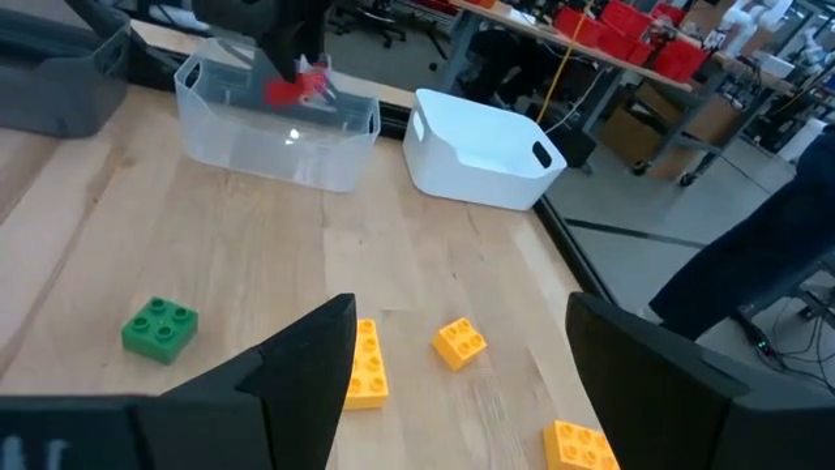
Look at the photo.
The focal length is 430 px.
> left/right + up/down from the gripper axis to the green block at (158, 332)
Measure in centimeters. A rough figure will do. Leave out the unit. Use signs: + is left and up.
[17, -8]
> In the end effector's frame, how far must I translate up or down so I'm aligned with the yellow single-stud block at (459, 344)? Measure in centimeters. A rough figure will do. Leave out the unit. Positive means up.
-13
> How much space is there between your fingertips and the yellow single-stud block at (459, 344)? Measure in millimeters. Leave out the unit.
225
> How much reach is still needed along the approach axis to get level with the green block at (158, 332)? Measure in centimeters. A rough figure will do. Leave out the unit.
12
